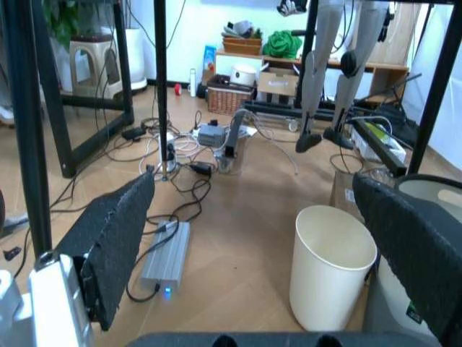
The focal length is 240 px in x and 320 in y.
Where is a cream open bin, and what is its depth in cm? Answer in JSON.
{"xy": [328, 270], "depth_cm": 61.1}
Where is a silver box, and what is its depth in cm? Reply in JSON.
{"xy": [166, 253], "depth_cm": 89.6}
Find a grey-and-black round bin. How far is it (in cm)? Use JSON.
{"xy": [433, 192], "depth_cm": 58.5}
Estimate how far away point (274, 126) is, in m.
2.078
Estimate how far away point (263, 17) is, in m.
2.472
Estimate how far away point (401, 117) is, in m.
1.970
